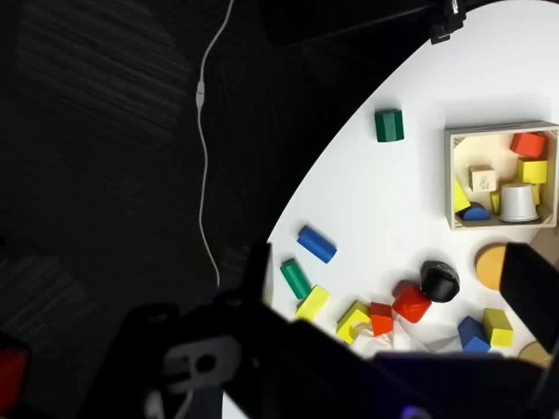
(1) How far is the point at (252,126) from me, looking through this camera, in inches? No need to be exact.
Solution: 56 inches
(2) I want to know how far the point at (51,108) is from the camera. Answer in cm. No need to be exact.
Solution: 156 centimeters
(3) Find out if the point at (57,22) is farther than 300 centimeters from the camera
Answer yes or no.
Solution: No
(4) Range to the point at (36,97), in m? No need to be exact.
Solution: 1.56 meters
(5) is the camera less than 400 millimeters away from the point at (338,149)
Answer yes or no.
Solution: No
